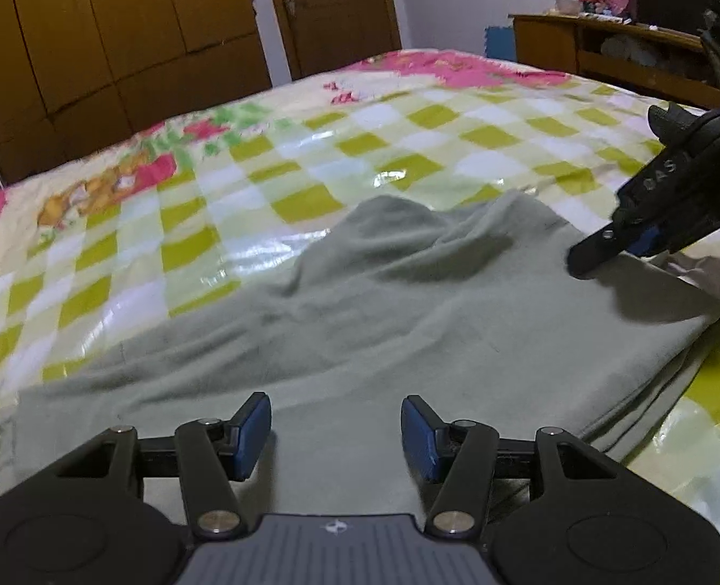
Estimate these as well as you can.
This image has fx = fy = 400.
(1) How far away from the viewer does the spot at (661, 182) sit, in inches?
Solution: 6.1 in
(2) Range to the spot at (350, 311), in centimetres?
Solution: 22.5 cm
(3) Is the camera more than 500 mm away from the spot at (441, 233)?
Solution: no
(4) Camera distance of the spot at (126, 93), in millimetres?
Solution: 1755 mm
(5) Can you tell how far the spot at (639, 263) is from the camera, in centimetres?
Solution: 21.0 cm
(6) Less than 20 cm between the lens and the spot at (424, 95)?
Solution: no
